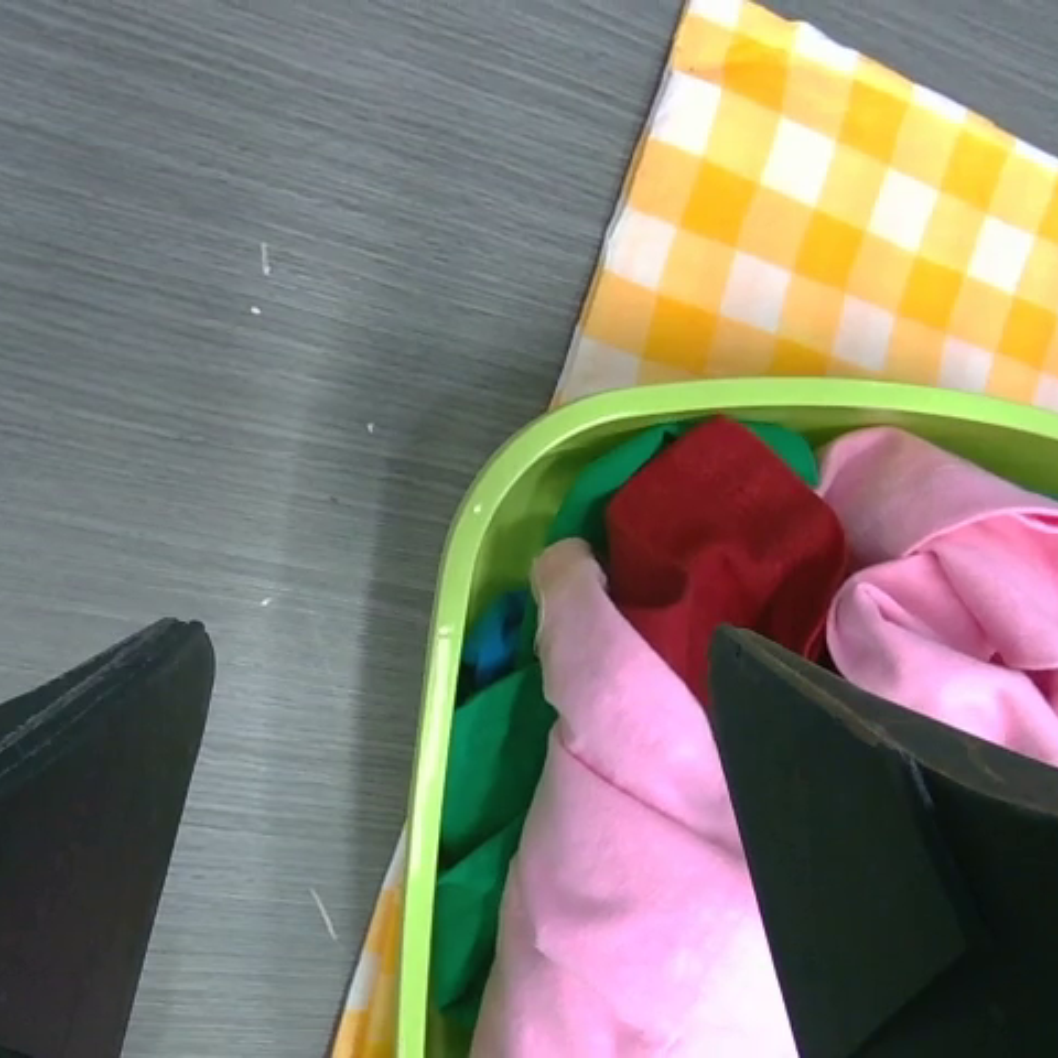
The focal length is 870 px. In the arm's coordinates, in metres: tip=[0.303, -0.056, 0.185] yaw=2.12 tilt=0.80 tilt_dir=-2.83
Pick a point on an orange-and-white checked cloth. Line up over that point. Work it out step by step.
Orange-and-white checked cloth: pixel (823, 219)
Spot straight below the gripper: (348, 536)
Offset right in the image ≈ 0.184 m
Offset up in the image ≈ 0.122 m
Image right, in the arm's axes = (cos(yaw), sin(yaw)) = (cos(2.12), sin(2.12)) = (-0.522, 0.853)
Image up, in the arm's axes = (-sin(yaw), cos(yaw)) = (-0.853, -0.522)
Move = offset right · image right + offset up · image up = 0.184 · (-0.522, 0.853) + 0.122 · (-0.853, -0.522) = (-0.200, 0.093) m
Goal = tip + move = (0.303, -0.056) + (-0.200, 0.093) = (0.103, 0.037) m
Distance to move = √((-0.200)² + 0.093²) = 0.221 m
Lined up before moving (within 0.02 m)? 0.221 ≥ 0.02, so no
